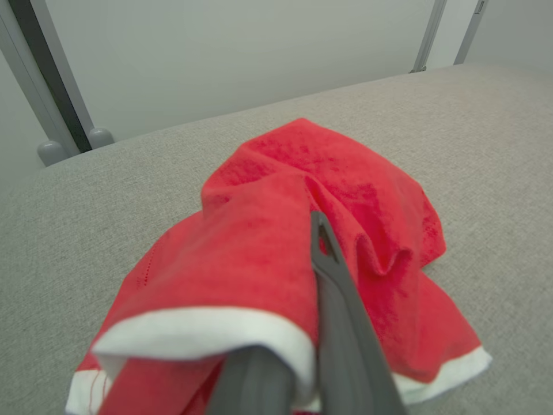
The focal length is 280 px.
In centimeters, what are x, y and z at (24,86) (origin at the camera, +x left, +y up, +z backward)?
(39.4, 19.0, -46.1)

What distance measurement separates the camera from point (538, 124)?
348 mm

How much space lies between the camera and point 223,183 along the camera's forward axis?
0.12 metres

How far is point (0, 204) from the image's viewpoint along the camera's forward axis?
0.899 feet

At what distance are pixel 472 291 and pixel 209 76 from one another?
2.039 feet

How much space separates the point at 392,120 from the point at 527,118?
0.22 m

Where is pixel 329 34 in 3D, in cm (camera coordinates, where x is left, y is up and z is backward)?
(-13.8, 45.3, -71.5)

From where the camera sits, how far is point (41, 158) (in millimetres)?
532

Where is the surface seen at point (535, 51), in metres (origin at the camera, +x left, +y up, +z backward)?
(-0.742, 0.451, -0.697)

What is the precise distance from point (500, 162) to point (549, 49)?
2.494 ft

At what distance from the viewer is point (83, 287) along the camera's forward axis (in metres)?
0.19

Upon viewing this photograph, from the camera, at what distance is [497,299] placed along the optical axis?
16.6 centimetres

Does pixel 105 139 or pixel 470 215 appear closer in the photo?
pixel 470 215

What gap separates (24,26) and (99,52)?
0.10 m

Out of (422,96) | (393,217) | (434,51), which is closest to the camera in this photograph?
(393,217)

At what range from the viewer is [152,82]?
56.2cm

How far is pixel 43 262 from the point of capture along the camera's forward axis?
207 mm

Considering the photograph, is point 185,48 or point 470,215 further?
point 185,48

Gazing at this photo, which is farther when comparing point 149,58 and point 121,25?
point 149,58

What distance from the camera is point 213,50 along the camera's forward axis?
586 millimetres

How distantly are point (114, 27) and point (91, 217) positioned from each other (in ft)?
1.34

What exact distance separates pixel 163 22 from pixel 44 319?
52.0 centimetres

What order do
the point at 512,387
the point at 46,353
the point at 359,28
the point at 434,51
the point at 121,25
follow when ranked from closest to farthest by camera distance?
the point at 512,387 < the point at 46,353 < the point at 121,25 < the point at 359,28 < the point at 434,51
